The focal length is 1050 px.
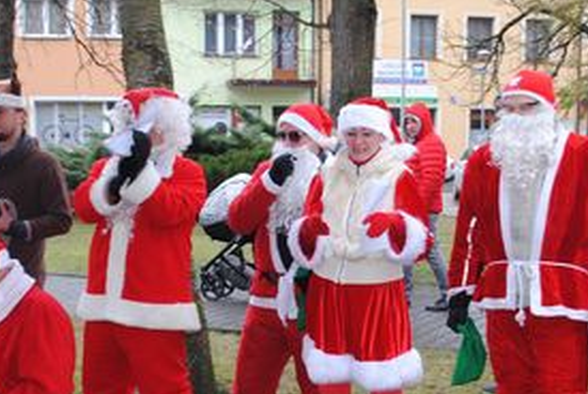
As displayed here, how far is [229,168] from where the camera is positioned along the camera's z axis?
19.9 metres

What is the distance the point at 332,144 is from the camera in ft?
16.2

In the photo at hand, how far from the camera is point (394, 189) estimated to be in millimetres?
4496

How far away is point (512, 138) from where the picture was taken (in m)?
4.23

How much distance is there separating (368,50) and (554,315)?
3.78 m

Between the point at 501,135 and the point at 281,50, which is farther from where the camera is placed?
the point at 281,50

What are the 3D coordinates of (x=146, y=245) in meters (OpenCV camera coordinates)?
(-0.65, 0.21, 4.59)

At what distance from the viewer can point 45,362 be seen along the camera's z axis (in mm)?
4006

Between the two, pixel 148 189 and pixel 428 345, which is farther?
pixel 428 345

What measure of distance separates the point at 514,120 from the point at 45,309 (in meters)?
2.00

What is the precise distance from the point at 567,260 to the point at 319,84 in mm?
31504

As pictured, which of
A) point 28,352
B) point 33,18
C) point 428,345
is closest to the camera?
point 28,352

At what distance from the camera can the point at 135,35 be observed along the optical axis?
6107mm

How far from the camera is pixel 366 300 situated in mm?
4456

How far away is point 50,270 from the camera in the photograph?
1323 centimetres

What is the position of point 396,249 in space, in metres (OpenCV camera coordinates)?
(0.42, 0.22, 4.32)

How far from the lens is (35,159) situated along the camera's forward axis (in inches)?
203

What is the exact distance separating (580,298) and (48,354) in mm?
2089

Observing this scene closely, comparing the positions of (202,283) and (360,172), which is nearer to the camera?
(360,172)

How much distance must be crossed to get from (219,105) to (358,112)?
105 ft

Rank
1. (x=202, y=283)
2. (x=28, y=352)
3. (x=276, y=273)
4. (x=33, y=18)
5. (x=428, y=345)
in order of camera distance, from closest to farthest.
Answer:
(x=28, y=352)
(x=276, y=273)
(x=428, y=345)
(x=202, y=283)
(x=33, y=18)

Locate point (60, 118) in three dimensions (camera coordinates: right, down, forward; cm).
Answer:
(-789, -261, 3584)

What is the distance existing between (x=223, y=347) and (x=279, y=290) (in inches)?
158
